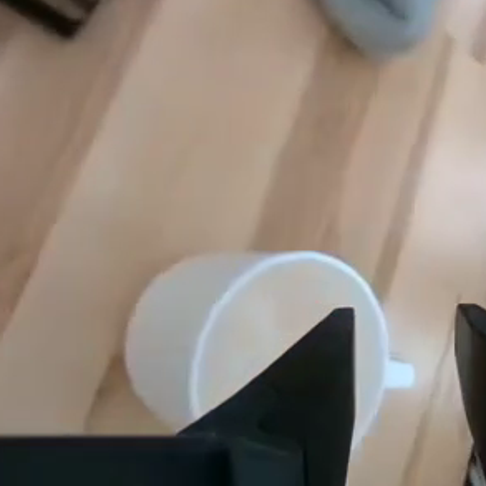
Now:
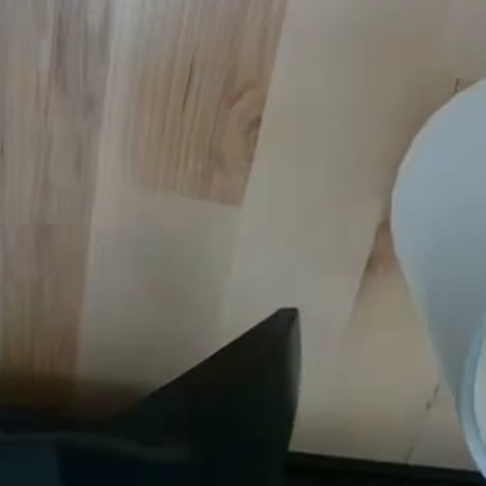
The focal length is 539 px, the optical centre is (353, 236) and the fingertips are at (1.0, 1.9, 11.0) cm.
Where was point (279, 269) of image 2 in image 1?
[22, 390]
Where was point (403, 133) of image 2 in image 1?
[134, 289]
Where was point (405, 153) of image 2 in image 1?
[134, 303]
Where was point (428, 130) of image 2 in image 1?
[152, 289]
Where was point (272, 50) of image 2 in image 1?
[50, 226]
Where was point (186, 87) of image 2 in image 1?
out of view
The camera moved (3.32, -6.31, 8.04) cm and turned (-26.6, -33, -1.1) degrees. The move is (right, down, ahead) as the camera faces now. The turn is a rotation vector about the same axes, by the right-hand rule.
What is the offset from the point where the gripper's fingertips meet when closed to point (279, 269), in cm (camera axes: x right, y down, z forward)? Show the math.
In image 1: (22, 390)
Lens distortion: small
Without the rotation = (22, 390) rotated by (26.6, 33, 1.1) degrees = (373, 122)
Shift in y = 122 - 269 = -147 px
Pixels from centre = 122 - 236 = -114 px
Depth = (focal length * move down - pixels from centre * move ahead) / shift = (539 * (-6.31) - (-114) * 8.04) / (-147) = (-3401.09 - (-916.56)) / (-147) = -2484.53 / (-147) = 16.9 cm
Right of the camera = (x - centre x) * depth / focal length = (279 - 353) * 16.9 / 539 = -2.3 cm
Down from the camera = (y - centre y) * depth / focal length = (269 - 236) * 16.9 / 539 = 1.0 cm
Offset = (right, down, depth) - fingertips = (-2.3, 1.0, 16.9) - (1.0, 1.9, 11.0) = (-3.3, -0.9, 5.9) cm
Between the fingers? no
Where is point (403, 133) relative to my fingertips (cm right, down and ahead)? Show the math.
In image 1: (134, 289)
Lens distortion: small
Without the rotation = (134, 289) rotated by (26.6, 33, 1.1) degrees = (461, 25)
Shift in y = 25 - 133 = -108 px
Pixels from centre = 25 - 236 = -211 px
Depth = (focal length * move down - pixels from centre * move ahead) / shift = (539 * (-6.31) - (-211) * 8.04) / (-108) = (-3401.09 - (-1696.44)) / (-108) = -1704.65 / (-108) = 15.8 cm
Right of the camera = (x - centre x) * depth / focal length = (403 - 353) * 15.8 / 539 = 1.5 cm
Down from the camera = (y - centre y) * depth / focal length = (133 - 236) * 15.8 / 539 = -3.0 cm
Offset = (right, down, depth) - fingertips = (1.5, -3.0, 15.8) - (1.0, 1.9, 11.0) = (0.5, -4.9, 4.8) cm
Between the fingers? no
